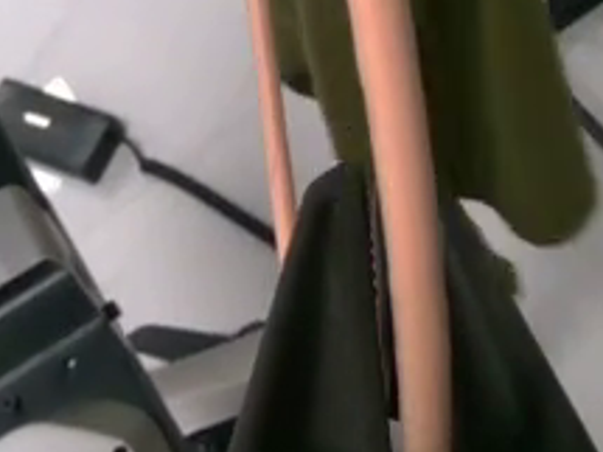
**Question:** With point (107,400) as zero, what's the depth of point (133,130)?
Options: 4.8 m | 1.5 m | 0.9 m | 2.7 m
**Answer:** 0.9 m

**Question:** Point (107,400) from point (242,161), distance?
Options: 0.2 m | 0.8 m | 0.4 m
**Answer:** 0.8 m

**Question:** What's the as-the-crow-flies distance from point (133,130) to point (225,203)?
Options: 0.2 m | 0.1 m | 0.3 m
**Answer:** 0.2 m

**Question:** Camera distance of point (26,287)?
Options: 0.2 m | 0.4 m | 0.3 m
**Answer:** 0.4 m

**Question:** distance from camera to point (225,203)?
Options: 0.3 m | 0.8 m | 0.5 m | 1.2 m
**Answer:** 1.2 m

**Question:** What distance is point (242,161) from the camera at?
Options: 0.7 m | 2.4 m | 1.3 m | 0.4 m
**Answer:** 1.3 m

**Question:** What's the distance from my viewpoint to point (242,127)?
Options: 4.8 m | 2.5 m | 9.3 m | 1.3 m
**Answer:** 1.3 m

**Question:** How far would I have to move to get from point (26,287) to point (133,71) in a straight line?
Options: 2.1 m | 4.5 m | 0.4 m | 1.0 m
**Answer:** 1.0 m

